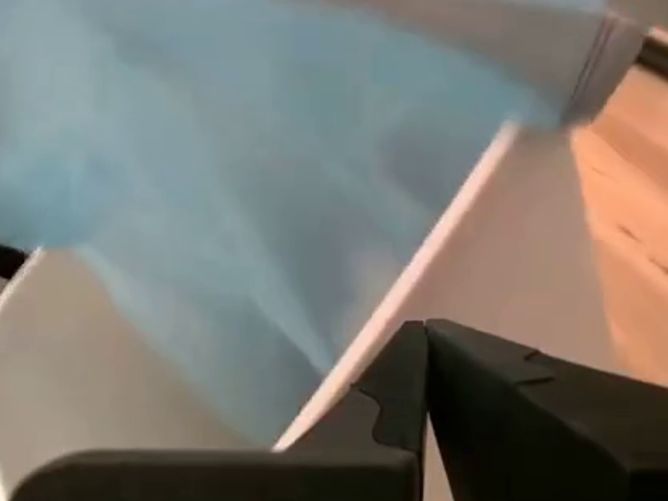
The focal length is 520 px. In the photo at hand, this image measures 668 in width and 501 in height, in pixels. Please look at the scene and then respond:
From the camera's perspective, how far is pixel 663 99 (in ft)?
1.392

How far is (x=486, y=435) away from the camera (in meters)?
0.060

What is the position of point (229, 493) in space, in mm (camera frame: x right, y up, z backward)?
(-7, -17, -36)

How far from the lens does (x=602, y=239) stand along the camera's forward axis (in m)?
0.397

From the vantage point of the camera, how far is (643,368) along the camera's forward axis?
0.338m

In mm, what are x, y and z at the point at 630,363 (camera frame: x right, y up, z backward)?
(205, -78, -344)

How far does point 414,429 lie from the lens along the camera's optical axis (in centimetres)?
6.1

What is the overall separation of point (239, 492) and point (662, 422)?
0.136 ft

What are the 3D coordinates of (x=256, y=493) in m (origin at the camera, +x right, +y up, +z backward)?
(-0.005, -0.017, -0.036)

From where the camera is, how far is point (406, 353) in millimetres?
86

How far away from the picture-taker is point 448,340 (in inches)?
3.50

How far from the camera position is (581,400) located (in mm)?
58

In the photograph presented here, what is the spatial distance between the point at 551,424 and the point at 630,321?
35.8cm

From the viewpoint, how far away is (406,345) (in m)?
0.090
